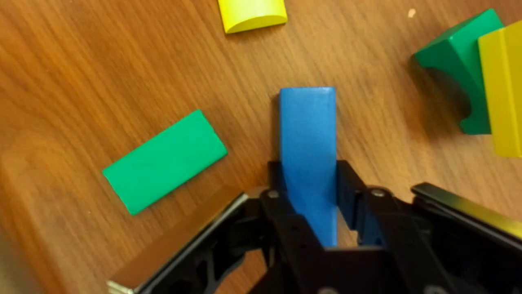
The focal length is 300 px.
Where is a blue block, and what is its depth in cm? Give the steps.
Position in the image: (308, 146)
Edge pixels: (283, 167), (336, 166)
Apparent size = sqrt((336 - 283)^2 + (167 - 166)^2) = 53 px
Real size: about 2.8 cm
Distance from the camera = focal length * real size / apparent size = 300 * 2.8 / 53 = 15.8 cm
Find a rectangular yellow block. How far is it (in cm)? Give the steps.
Position in the image: (499, 43)
Edge pixels: (500, 29), (500, 155)
Apparent size = 155 - 29 = 126 px
Real size: about 6.0 cm
Distance from the camera = focal length * real size / apparent size = 300 * 6.0 / 126 = 14.3 cm
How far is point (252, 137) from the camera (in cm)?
17.6
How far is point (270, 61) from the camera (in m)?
0.17
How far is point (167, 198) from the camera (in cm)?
17.2
